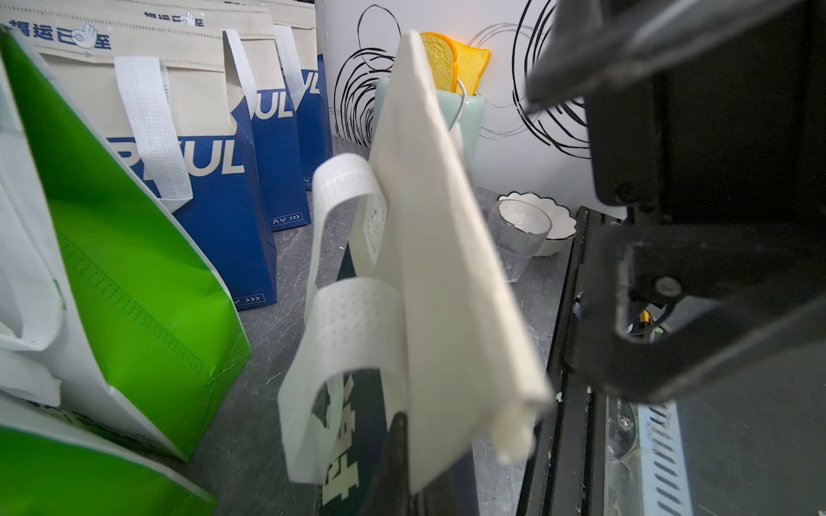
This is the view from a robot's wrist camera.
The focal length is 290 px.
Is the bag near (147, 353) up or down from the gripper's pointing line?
down
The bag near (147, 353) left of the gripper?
yes
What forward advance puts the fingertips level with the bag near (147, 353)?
about 78 millimeters
